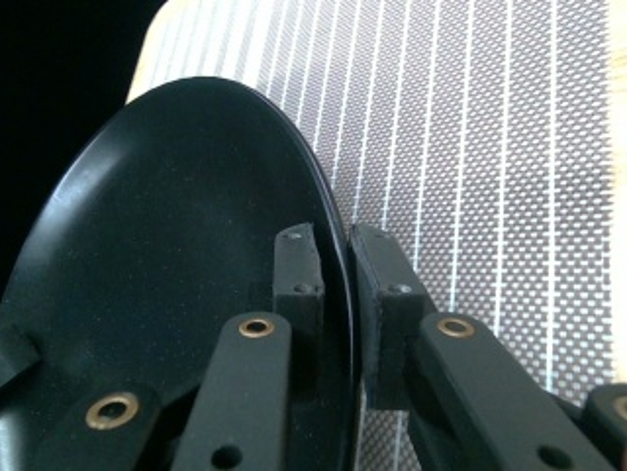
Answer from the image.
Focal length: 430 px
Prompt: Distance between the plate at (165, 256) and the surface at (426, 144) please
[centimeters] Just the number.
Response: 11.9

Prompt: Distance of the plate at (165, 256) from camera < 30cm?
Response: Yes.

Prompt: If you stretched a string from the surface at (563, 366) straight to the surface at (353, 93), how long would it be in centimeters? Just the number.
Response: 12.3

